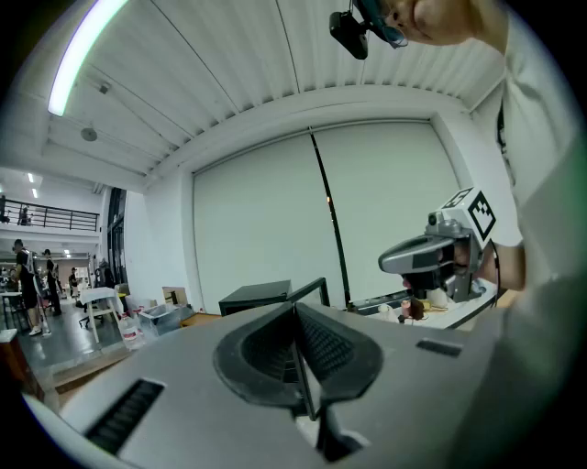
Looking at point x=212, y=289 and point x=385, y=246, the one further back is point x=212, y=289.
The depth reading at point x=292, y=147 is 1.51 m.
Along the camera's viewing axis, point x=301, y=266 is 1.38 m out.
